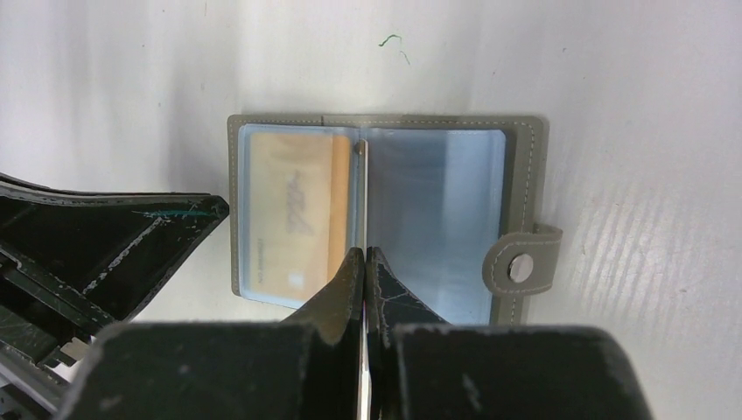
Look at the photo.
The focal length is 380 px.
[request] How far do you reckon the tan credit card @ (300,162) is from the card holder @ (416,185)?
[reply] Best guess: 0.059 meters.
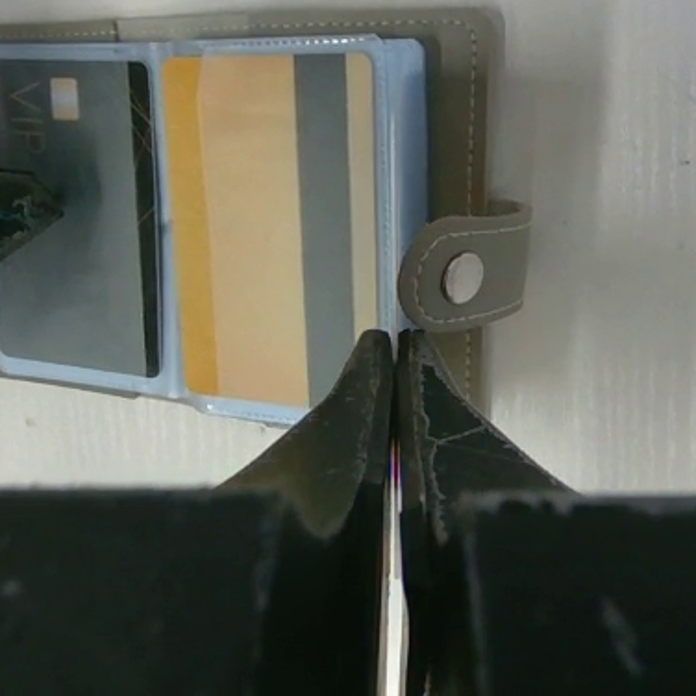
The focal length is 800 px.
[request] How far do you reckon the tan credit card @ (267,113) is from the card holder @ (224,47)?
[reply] Best guess: 0.019 meters.
